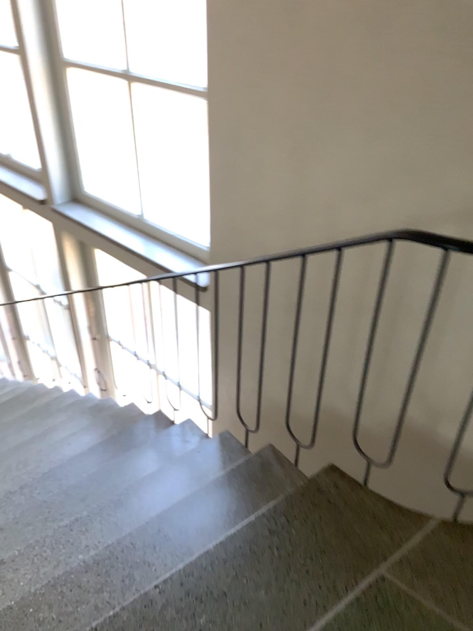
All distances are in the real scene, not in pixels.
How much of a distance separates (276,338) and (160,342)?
2.40 ft

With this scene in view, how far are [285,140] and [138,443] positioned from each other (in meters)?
1.63

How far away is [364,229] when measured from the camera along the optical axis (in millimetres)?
1916

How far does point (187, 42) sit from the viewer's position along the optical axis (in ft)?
8.09

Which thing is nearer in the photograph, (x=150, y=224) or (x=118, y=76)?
(x=118, y=76)

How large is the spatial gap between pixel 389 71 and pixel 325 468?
4.40ft

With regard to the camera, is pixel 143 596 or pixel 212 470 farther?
pixel 212 470

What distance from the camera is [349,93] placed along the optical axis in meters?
1.75

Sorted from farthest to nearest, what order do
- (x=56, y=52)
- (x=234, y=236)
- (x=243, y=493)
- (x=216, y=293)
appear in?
1. (x=56, y=52)
2. (x=216, y=293)
3. (x=234, y=236)
4. (x=243, y=493)

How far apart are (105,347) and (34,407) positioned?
85 cm

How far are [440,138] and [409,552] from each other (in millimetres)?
1246

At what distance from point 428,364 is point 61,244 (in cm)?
295

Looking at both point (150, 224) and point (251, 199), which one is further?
point (150, 224)

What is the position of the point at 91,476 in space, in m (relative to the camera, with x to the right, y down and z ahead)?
(-0.66, 0.77, 2.43)

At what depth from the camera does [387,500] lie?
180 cm

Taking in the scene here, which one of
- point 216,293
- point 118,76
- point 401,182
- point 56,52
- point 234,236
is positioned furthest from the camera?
point 56,52

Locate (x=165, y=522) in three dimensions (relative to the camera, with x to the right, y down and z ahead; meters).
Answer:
(-0.25, 0.75, 1.85)

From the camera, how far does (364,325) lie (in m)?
2.10

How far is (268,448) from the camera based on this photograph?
7.43ft

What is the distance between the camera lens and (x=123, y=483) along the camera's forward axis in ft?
7.42

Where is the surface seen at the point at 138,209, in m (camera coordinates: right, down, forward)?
(-0.61, -0.62, 3.29)

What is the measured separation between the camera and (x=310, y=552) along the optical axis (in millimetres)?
1556

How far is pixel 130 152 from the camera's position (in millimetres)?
3092
